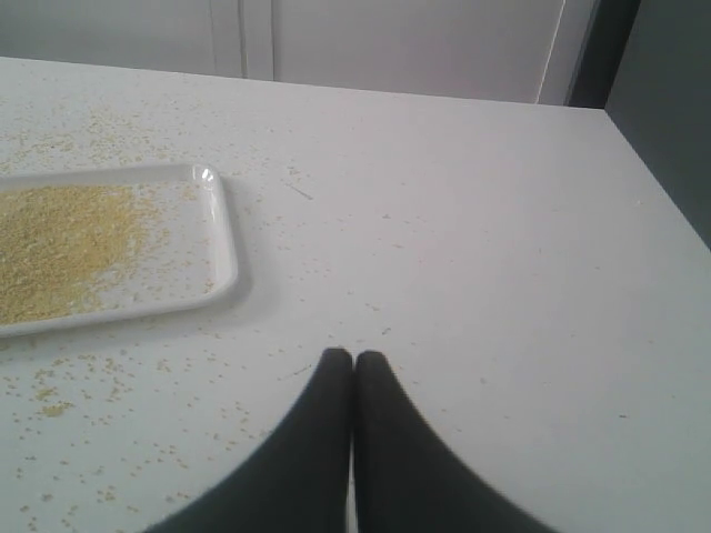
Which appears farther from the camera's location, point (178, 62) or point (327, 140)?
point (178, 62)

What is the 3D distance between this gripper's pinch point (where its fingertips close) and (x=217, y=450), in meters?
0.194

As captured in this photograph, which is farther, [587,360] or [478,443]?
[587,360]

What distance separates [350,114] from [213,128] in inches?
6.08

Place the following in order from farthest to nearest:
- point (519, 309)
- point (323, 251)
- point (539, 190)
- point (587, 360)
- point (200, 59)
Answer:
point (200, 59)
point (539, 190)
point (323, 251)
point (519, 309)
point (587, 360)

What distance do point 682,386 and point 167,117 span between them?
0.531 metres

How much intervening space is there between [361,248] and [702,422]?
0.245 metres

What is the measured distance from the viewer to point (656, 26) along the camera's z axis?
0.865 meters

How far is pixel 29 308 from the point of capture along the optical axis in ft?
1.150

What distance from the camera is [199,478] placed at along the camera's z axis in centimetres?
27.3

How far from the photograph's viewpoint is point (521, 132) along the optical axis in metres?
0.614

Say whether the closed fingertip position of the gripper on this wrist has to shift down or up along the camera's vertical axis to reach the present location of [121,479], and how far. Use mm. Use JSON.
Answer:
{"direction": "down", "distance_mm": 83}

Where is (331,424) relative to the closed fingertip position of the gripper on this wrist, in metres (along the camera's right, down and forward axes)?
(-0.003, -0.004, -0.036)

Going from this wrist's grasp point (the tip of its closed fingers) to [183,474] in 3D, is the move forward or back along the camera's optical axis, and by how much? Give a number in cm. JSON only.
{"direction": "forward", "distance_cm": 15.4}

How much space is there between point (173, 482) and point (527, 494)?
0.174 meters

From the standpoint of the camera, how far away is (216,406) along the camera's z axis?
0.305 meters

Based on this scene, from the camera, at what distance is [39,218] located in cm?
42.9

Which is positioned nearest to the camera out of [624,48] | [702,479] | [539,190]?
[702,479]

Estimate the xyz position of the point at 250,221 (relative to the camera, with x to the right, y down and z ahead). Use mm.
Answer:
(-84, -19, 449)

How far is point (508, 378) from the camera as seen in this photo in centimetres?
33.3

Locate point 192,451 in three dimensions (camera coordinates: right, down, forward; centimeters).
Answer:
(-8.3, 10.6, 28.4)

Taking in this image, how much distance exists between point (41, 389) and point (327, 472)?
297mm

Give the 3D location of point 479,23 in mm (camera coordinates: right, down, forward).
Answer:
(224, -393, 980)

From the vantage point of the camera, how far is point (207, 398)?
12.19 inches

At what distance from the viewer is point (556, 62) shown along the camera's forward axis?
102.3 centimetres

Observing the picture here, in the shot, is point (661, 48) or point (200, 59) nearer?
point (661, 48)

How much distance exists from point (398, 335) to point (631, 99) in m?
0.766
